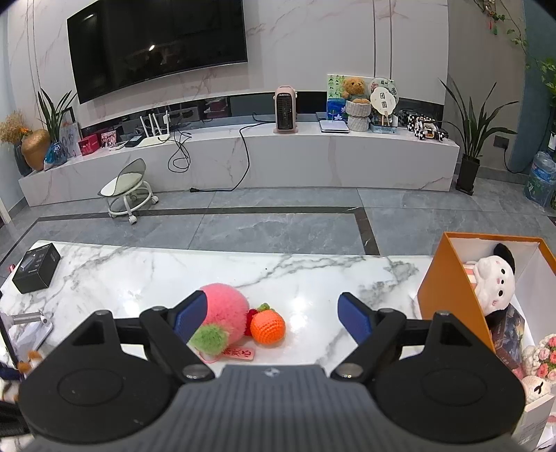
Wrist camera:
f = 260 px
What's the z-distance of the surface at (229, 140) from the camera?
1273 mm.
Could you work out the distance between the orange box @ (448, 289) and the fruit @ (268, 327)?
215 mm.
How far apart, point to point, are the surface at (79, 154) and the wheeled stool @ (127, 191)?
875 mm.
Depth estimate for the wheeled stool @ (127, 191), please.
1208 mm.
